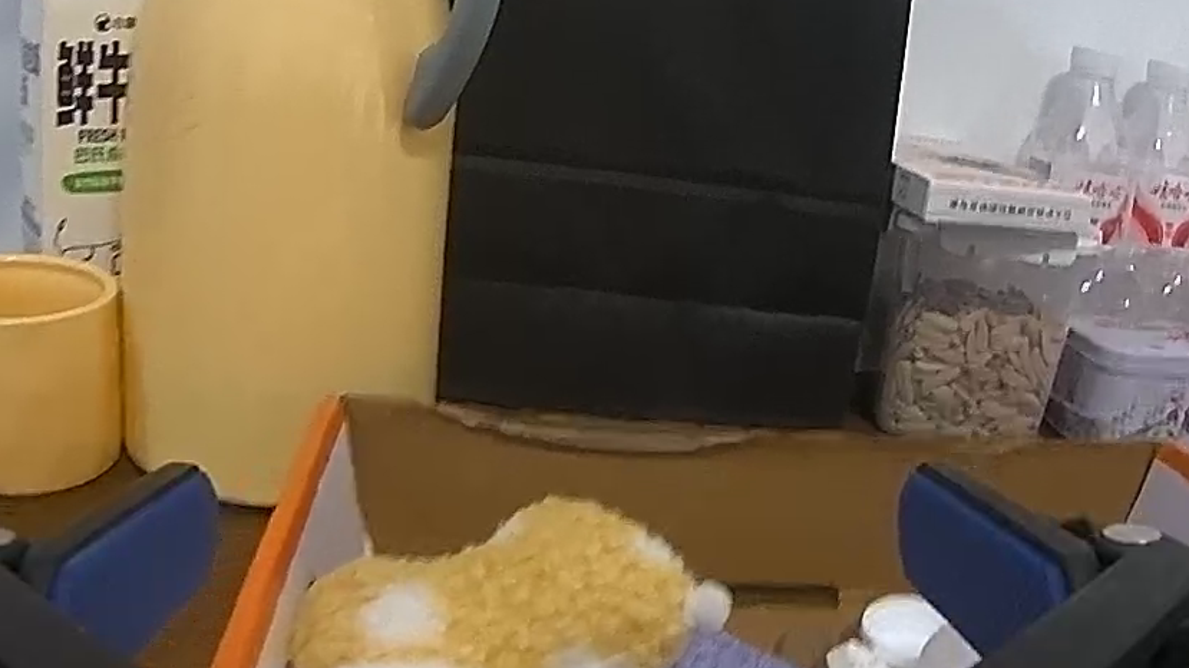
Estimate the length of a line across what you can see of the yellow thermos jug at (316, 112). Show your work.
True size ~ 12.9 cm
Opposite edges: (131, 80), (450, 136)
Size in pixels = sqrt((450 - 131)**2 + (136 - 80)**2) = 324 px
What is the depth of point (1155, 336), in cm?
57.4
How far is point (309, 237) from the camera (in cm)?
39.6
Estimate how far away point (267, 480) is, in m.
0.405
